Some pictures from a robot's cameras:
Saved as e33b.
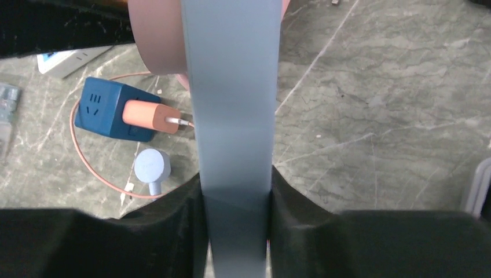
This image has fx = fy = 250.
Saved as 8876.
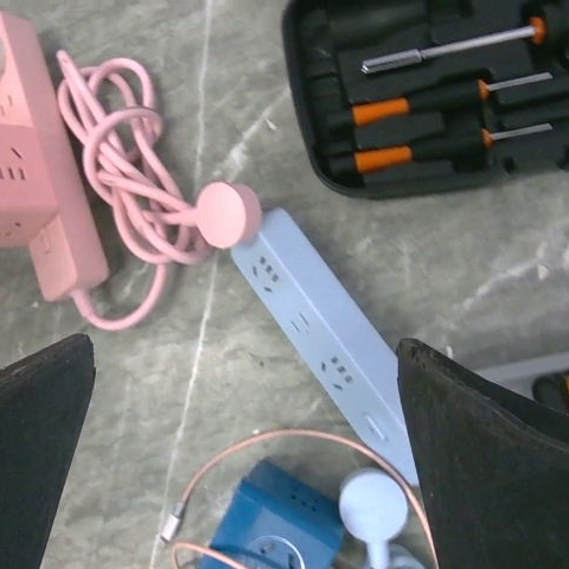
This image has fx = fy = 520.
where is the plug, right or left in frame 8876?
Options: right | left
right

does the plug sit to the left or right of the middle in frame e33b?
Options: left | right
left

